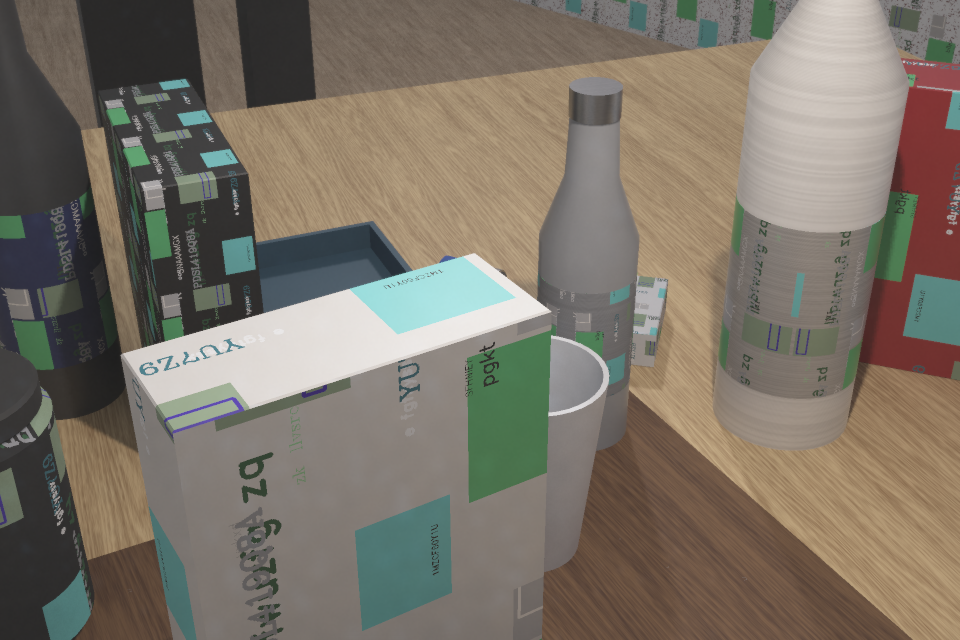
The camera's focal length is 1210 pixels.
Compute the norm of the vector from the spot at pixel <64, 222> to the box near <180, 211>.
Around 12.1 cm.
Tell me how far into the scene the bottle near <593, 246> sits, measured from the camera.
69.4 cm, roughly.
Need the farther of the spot at pixel <183, 595> and the box near <180, 211> from the camera.
Looks like the box near <180, 211>.
Using depth, how far is the bottle near <593, 246> from the spot at pixel <668, 137>?
I'd say 56.0 cm.
depth from camera for the spot at pixel <620, 405>
Its depth is about 76.0 cm.
